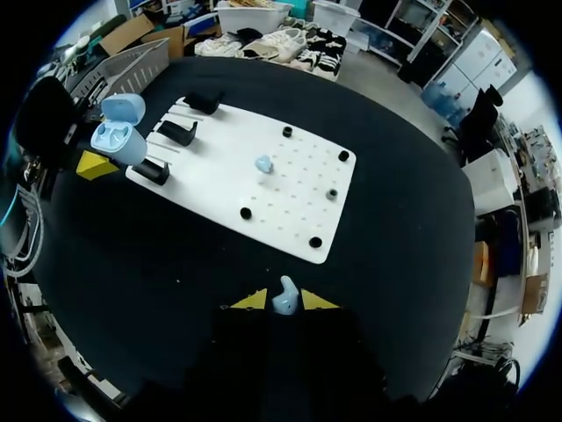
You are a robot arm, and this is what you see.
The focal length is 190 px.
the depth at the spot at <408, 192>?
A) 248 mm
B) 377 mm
A) 248 mm
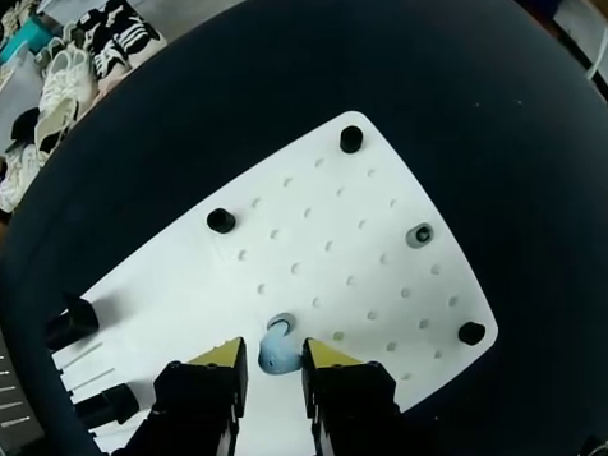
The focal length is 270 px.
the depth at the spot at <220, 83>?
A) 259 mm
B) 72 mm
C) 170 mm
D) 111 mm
C) 170 mm
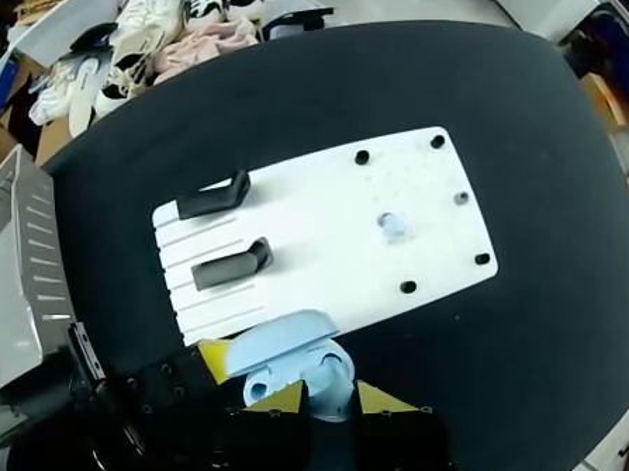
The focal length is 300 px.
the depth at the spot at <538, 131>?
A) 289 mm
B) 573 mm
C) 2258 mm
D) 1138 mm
A) 289 mm
